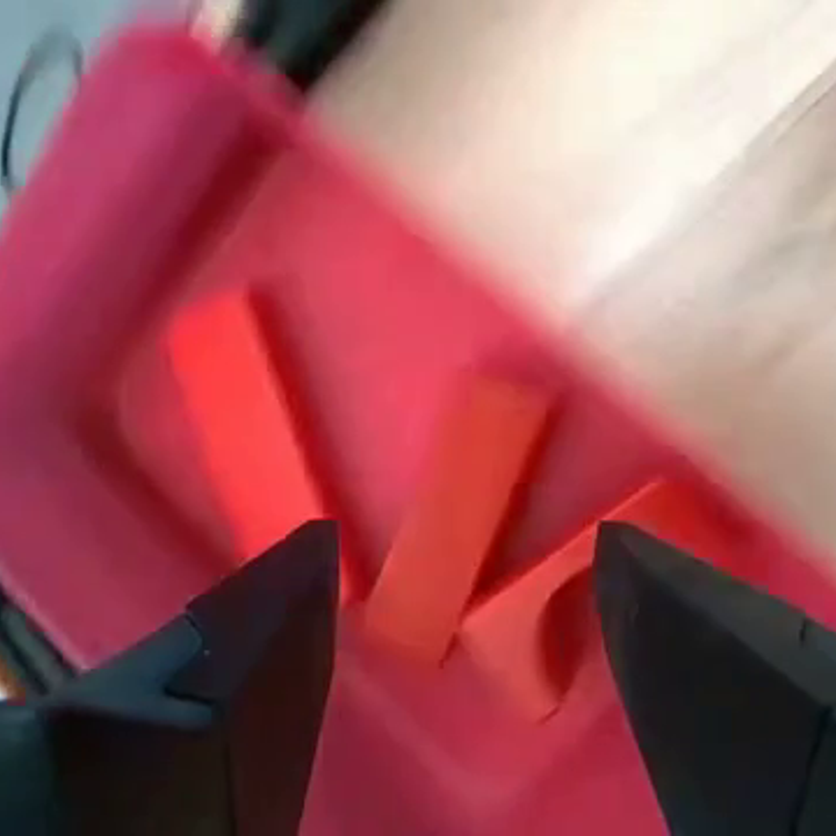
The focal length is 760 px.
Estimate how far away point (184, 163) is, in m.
0.190
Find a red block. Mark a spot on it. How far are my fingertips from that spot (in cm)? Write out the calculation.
Where the fingertips would meet: at (473, 556), depth ≈ 11.0 cm
Red block: at (472, 479), depth ≈ 19.3 cm
Ahead = object depth - fingertip depth = 19.3 - 11.0 = 8.3 cm
Right of the fingertips ≈ 0.7 cm
Down from the fingertips ≈ -0.5 cm
Distance = √(ahead² + right² + down²) = √(8.3² + 0.7² + (-0.5)²) = 8.3 cm
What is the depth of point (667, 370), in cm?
18.5
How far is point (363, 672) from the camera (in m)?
0.223
